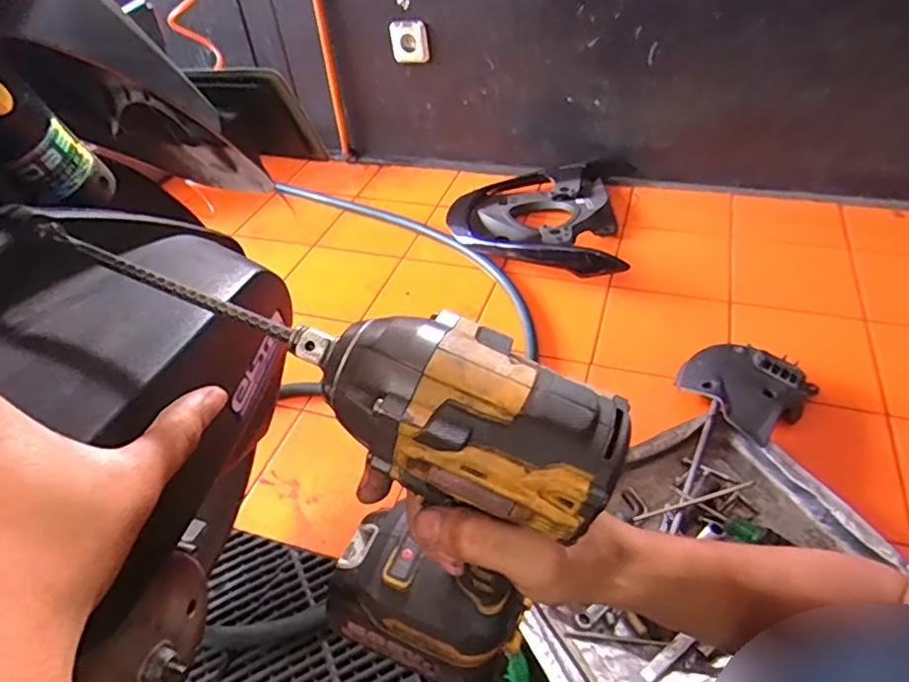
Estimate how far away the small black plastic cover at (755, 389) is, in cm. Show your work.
Opposite edges: (701, 350), (797, 421)
Actual size ≈ 16.9 cm
Size in the image = √((797 - 701)² + (421 - 350)²) = 119 px
Focal length ≈ 590 px
Distance = focal length · actual size / size in the image = 590 · 16.9 / 119 = 83.8 cm
